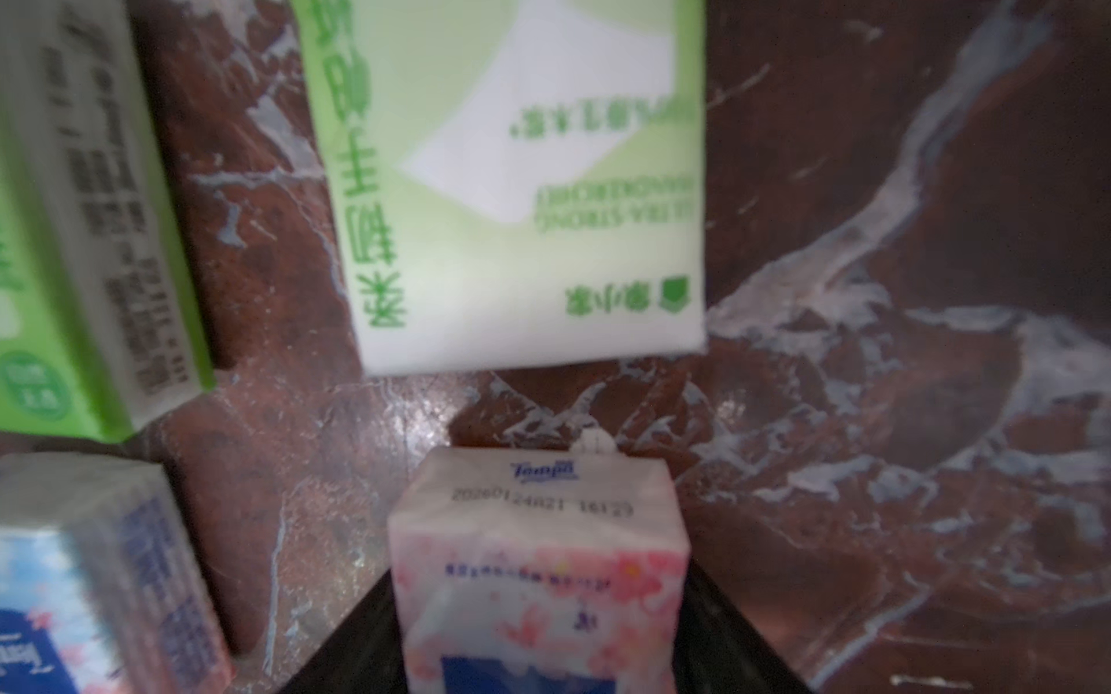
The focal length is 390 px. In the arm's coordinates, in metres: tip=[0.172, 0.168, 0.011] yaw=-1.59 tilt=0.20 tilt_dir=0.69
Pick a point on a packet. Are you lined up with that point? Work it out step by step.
Packet: at (541, 571)
Going straight down, the gripper lands at: (544, 571)
Error right in the picture ≈ 0.003 m
Error up in the picture ≈ 0.024 m
Picture right, in the arm's axes = (cos(yaw), sin(yaw)) = (cos(-1.59), sin(-1.59)) = (-0.019, -1.000)
Picture up, in the arm's axes = (-sin(yaw), cos(yaw)) = (1.000, -0.019)
Move = error right × picture right + error up × picture up = 0.003 × (-0.019, -1.000) + 0.024 × (1.000, -0.019) = (0.024, -0.003) m
New position = tip + move = (0.172, 0.168) + (0.024, -0.003) = (0.196, 0.165) m
Length of the move = √(0.024² + (-0.003)²) = 0.024 m
Lined up (within 0.02 m)? 0.024 ≥ 0.02, so no
